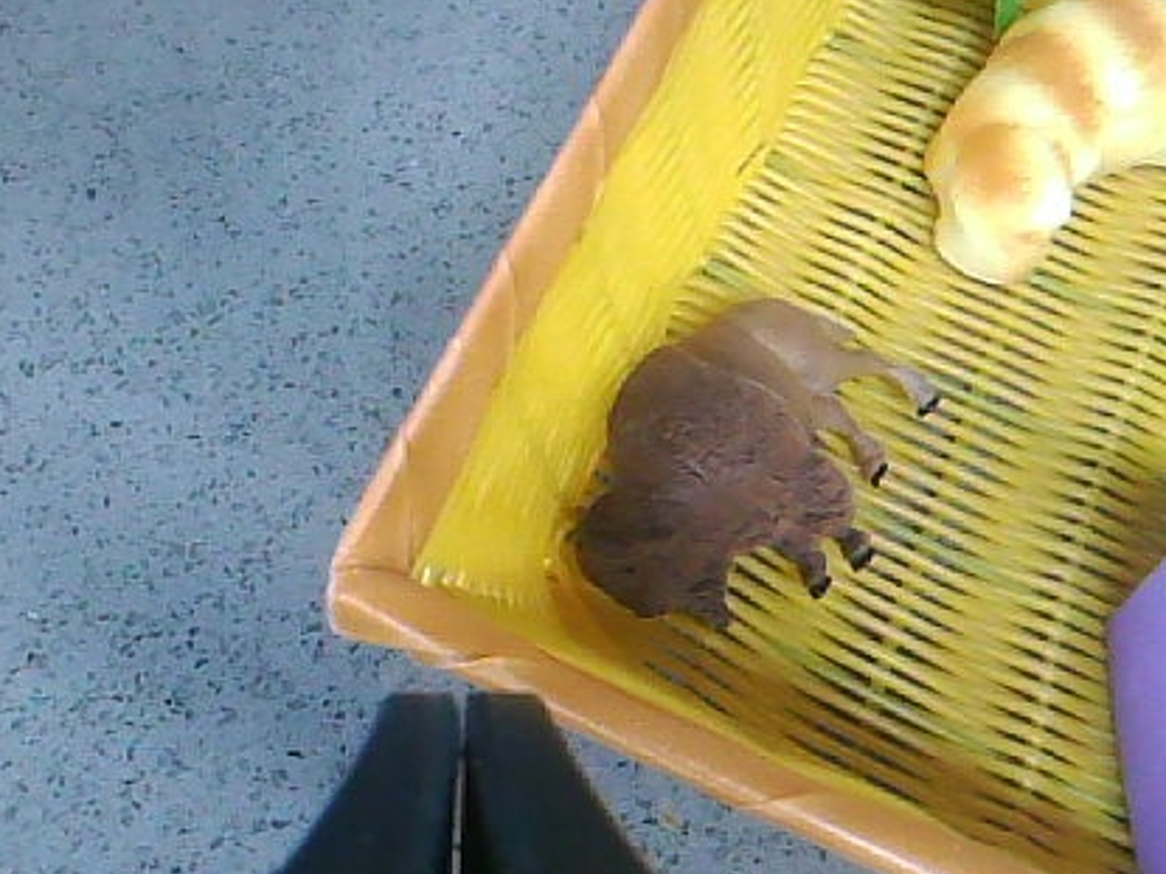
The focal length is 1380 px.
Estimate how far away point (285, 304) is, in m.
0.349
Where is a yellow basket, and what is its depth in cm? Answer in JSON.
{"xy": [554, 375], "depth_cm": 28.2}
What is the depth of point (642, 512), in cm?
29.0
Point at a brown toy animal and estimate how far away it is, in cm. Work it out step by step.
Pixel: (723, 473)
Opposite edges: (612, 413), (854, 518)
Size in pixels = sqrt((854 - 612)^2 + (518 - 413)^2) = 264 px
Actual size ≈ 5.6 cm
Distance from the camera = focal length * actual size / size in pixels = 1380 * 5.6 / 264 = 29.3 cm
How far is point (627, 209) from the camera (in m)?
0.297
